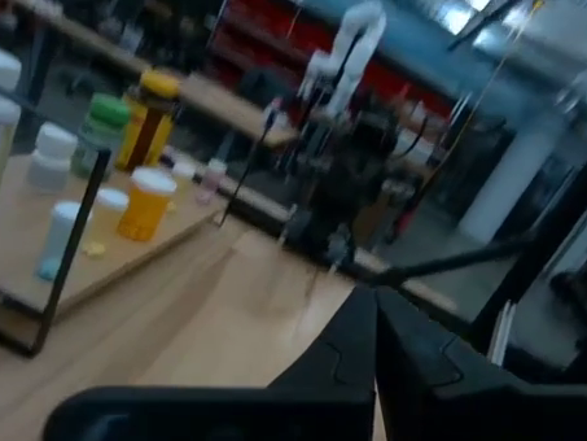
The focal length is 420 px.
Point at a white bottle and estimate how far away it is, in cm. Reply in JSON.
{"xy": [48, 169], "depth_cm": 42.4}
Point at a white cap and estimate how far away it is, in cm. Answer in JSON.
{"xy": [149, 179], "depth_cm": 43.8}
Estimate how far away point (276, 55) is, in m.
4.24
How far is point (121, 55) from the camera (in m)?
2.17
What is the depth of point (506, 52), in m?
4.37
